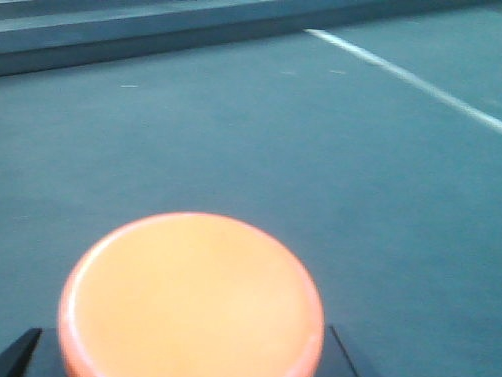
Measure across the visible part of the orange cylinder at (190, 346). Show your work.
Actual size ≈ 4.5 cm
Endpoints: (61, 346), (322, 346)
Apparent size = 322 − 61 = 261 px
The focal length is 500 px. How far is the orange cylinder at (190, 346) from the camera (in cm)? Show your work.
Distance from the camera = focal length × actual size / apparent size = 500 × 4.5 / 261 = 8.6 cm
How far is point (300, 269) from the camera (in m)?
0.100
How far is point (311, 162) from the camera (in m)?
0.684
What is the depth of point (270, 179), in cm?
65.1
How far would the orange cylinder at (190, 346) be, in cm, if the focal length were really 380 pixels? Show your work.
Distance from the camera = focal length × actual size / apparent size = 380 × 4.5 / 261 = 6.6 cm
